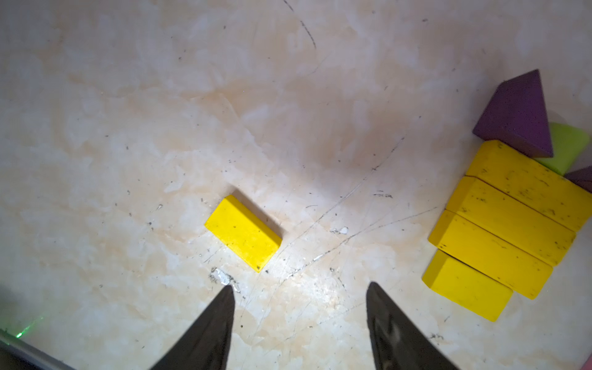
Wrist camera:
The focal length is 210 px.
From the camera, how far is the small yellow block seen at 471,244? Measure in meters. 0.171
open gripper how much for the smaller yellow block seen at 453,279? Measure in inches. 1.2
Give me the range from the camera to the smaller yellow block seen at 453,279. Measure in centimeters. 17.4
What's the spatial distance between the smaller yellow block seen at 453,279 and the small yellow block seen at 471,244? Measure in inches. 1.2
